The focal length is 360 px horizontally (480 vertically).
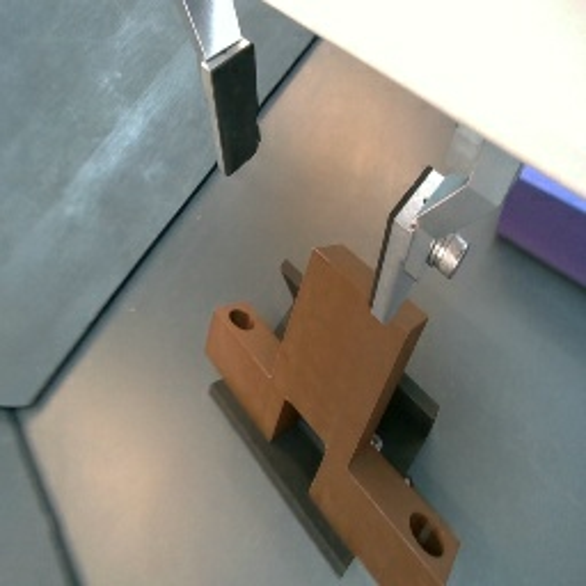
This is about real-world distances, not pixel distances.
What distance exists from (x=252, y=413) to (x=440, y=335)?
0.137 m

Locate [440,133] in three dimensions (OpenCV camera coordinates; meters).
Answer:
(0.133, -0.103, 0.306)

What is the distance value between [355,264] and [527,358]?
0.433 feet

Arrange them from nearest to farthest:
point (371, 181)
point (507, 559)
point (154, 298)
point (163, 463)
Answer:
point (507, 559) < point (163, 463) < point (371, 181) < point (154, 298)

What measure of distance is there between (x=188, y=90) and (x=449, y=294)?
0.275 meters

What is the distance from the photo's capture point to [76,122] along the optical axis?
320 millimetres

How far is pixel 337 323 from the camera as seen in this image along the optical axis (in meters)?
0.187

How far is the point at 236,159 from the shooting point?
16.1 centimetres

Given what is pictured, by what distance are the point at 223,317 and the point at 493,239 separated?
0.203m

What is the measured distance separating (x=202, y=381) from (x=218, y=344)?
5.2 centimetres

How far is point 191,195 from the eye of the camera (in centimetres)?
36.0

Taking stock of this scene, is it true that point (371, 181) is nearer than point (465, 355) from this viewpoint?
No

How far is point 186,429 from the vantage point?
0.919 feet

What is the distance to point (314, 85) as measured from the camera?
14.36 inches

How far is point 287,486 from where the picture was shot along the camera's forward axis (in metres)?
0.211

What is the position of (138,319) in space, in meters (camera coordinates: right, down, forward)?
(-0.136, 0.019, 0.328)

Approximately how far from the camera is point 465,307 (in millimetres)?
254

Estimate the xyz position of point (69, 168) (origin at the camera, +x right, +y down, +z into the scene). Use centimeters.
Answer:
(-19.6, -8.4, 32.0)

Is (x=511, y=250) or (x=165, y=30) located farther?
(x=165, y=30)

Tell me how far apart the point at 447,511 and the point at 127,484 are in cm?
23.2

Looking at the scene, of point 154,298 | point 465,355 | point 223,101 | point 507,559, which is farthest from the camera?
point 154,298

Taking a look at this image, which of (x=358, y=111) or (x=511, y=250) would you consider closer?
(x=511, y=250)

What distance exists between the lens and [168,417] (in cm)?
28.7
